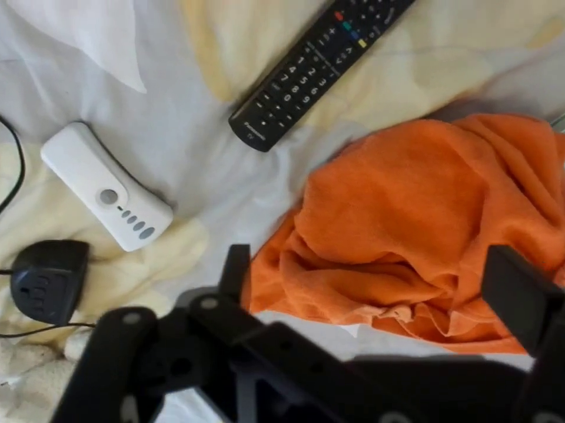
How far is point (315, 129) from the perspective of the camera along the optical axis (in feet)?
1.39

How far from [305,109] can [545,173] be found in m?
0.23

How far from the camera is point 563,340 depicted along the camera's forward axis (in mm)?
92

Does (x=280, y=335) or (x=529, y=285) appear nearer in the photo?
(x=280, y=335)

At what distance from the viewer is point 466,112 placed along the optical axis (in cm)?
44.9

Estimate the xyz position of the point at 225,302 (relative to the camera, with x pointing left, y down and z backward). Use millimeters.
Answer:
(15, 25, -115)

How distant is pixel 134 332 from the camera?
0.10m

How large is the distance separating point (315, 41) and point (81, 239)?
0.31 meters

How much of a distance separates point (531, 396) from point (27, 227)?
45.9 centimetres

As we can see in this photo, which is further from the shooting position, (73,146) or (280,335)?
(73,146)

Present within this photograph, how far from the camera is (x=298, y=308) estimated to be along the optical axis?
551 mm

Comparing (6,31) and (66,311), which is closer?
(6,31)

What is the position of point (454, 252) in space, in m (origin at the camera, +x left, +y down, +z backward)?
(-0.166, 0.040, -0.416)

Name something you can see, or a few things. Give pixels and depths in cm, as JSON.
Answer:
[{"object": "white remote", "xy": [106, 185], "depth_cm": 39.8}, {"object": "black TV remote", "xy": [313, 76], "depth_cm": 38.8}, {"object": "crumpled orange cloth", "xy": [396, 199], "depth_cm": 41.1}]

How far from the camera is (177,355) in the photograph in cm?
11.2

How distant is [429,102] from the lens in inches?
16.23

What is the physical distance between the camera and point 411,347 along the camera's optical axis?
0.65 m

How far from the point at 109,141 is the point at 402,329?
1.271 ft
